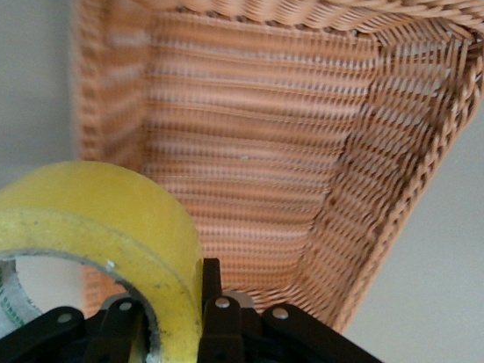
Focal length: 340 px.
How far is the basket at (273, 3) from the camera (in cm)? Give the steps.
True size ~ 24.6 cm
Edge pixels: (74, 104), (437, 168)
Size in pixels = sqrt((437 - 74)**2 + (168 - 104)**2) = 369 px
Depth = focal length * true size / size in pixels = 340 * 24.6 / 369 = 22.7 cm
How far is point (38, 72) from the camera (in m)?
0.24
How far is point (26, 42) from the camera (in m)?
0.23
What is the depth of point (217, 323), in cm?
10.6
